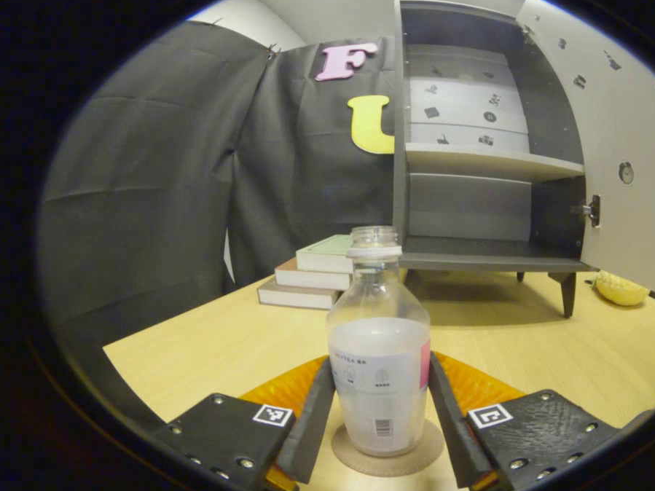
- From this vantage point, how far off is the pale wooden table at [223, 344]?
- 349 mm
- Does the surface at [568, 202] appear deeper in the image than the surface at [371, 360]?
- yep
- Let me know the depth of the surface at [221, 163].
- 907 mm
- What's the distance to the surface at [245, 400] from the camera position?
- 85 mm
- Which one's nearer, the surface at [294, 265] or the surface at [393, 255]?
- the surface at [393, 255]
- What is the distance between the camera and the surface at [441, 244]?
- 471 mm
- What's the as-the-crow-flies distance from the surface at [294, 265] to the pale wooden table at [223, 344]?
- 283 mm
